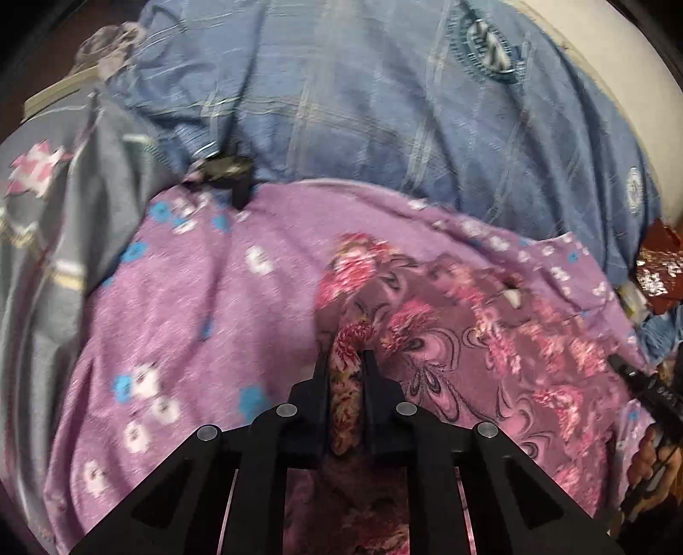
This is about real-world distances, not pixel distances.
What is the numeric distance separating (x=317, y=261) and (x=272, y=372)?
9.4 centimetres

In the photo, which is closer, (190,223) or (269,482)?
(269,482)

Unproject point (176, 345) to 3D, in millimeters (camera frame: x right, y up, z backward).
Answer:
(-103, -33, -139)

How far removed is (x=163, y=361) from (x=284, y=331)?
8.0 centimetres

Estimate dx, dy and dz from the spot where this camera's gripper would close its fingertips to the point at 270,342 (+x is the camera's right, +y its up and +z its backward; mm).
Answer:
(-44, 3, -27)

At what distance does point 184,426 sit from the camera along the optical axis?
0.11 metres

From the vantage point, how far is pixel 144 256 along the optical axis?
168mm

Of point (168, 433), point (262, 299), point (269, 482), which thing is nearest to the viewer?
point (269, 482)

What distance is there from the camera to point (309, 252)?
0.682ft

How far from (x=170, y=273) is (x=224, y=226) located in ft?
0.22

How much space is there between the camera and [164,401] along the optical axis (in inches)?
4.45

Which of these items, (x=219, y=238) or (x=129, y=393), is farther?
(x=219, y=238)

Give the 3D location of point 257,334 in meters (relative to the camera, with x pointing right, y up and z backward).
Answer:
(-0.054, -0.027, -0.159)

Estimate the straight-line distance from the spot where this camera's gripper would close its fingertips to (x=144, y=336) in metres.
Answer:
0.12

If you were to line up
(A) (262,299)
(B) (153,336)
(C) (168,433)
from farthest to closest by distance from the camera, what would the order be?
1. (A) (262,299)
2. (B) (153,336)
3. (C) (168,433)

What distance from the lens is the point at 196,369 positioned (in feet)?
0.44

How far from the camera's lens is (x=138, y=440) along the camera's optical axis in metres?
0.09

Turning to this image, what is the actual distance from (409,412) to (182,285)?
17.3 centimetres

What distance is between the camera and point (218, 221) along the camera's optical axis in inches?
8.47

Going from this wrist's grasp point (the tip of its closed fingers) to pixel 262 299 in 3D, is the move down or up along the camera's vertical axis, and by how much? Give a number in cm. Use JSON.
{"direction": "up", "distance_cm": 2.9}

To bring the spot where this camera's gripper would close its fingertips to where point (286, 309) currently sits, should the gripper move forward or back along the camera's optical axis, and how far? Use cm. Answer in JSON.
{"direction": "forward", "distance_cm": 4.5}

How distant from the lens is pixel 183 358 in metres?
0.14

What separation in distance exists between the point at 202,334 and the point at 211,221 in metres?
0.11

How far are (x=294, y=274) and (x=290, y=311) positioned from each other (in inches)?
1.22

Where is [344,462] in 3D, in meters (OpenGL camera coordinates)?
(0.000, -0.064, -0.085)

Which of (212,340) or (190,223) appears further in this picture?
(190,223)

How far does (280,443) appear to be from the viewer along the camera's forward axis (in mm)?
61
